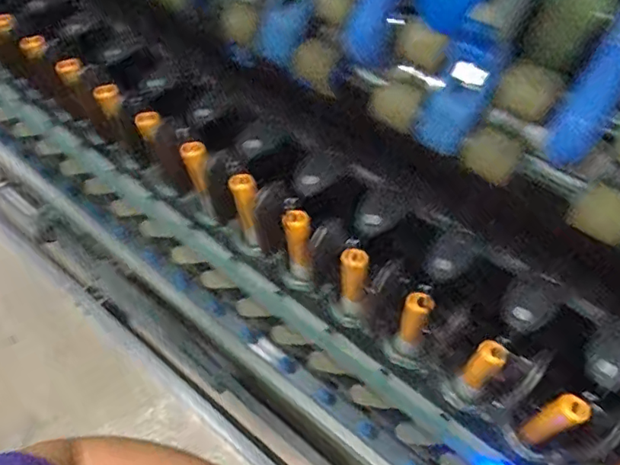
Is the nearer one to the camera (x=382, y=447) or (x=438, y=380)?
(x=438, y=380)

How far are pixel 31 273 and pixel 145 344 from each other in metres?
0.590

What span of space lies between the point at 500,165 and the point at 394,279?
198mm

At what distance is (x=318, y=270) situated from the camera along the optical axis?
0.554 m

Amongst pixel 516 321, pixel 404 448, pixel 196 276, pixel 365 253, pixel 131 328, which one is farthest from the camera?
pixel 131 328

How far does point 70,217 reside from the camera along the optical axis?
3.625ft

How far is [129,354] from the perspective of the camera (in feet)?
4.584

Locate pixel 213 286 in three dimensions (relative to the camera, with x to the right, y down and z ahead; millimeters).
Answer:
(-141, 78, 778)

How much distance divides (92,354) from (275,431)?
0.583 m

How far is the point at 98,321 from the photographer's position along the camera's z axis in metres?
1.396

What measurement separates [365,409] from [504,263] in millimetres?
358

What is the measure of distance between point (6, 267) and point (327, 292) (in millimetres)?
1558

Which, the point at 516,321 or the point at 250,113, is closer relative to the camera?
the point at 516,321

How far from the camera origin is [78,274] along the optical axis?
137.4 centimetres

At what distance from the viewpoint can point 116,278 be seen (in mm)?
1338

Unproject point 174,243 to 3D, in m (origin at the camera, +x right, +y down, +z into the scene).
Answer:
(-0.213, 0.017, 0.838)

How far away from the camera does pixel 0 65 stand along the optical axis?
760 millimetres

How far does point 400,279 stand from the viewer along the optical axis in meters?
0.501

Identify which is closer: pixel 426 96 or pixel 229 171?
pixel 426 96

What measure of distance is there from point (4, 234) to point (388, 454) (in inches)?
57.40

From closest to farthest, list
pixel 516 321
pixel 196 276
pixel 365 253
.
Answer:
pixel 516 321 → pixel 365 253 → pixel 196 276

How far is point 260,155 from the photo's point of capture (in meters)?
0.517

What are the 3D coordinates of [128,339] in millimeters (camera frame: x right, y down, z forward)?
(-475, 280, 1393)
